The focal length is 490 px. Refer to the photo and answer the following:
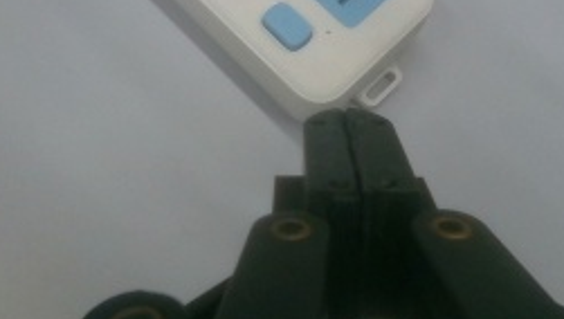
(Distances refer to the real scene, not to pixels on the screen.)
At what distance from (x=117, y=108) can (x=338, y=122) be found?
11.1 centimetres

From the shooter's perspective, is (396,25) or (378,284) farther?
(396,25)

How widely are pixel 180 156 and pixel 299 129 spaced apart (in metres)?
0.049

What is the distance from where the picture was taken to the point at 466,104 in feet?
0.673

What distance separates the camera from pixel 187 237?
18.8 cm

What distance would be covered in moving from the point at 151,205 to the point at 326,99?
0.256 feet

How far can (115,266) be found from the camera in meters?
0.185

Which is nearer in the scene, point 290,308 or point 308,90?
point 290,308

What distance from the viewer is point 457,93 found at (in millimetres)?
206

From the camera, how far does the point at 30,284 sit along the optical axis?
183 mm

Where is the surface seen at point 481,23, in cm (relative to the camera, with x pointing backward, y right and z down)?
(-21.4, 9.1, -6.2)

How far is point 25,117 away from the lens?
0.640 ft

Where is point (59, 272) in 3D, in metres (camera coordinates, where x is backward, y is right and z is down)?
(-0.184, -0.080, 0.041)

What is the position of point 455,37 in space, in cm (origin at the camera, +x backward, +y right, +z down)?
(-21.2, 7.7, -5.5)

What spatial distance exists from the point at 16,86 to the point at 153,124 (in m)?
0.057

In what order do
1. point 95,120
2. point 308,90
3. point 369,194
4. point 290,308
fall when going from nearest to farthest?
point 290,308
point 369,194
point 308,90
point 95,120

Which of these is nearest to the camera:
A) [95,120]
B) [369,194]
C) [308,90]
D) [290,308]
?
[290,308]

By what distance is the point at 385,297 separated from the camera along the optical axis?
84 mm

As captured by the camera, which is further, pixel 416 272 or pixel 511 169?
pixel 511 169

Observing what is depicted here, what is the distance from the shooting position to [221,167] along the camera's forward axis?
19.4 centimetres

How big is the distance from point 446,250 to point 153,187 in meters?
0.143

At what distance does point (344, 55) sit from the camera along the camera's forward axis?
0.175m

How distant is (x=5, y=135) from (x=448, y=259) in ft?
0.599
